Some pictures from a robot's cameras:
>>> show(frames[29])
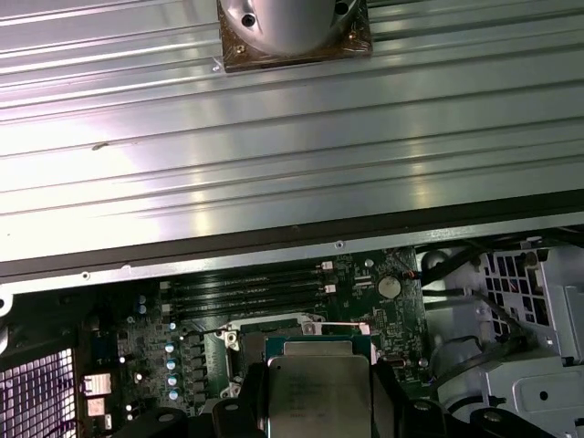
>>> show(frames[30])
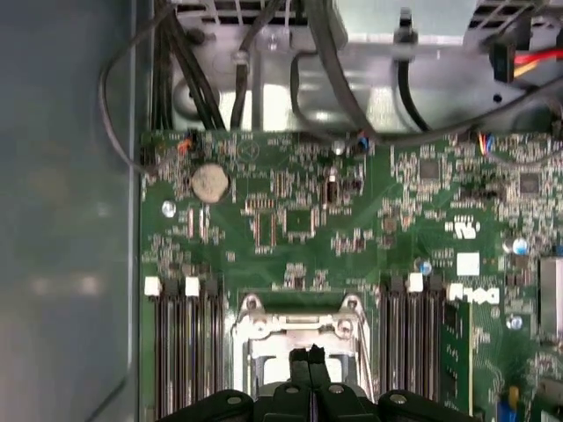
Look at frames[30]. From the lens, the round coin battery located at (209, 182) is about 18.8 centimetres away.
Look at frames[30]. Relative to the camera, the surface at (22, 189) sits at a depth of 10.6 centimetres.
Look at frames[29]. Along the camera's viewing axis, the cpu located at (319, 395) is 14.8 centimetres out.
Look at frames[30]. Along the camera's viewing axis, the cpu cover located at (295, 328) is 18.8 centimetres out.
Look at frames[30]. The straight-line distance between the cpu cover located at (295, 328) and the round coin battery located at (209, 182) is 9.1 centimetres.
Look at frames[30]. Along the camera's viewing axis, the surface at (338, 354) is 19.0 centimetres out.
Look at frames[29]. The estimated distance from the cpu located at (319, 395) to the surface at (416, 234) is 9.5 centimetres.
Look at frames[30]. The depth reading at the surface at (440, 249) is 19.6 centimetres.
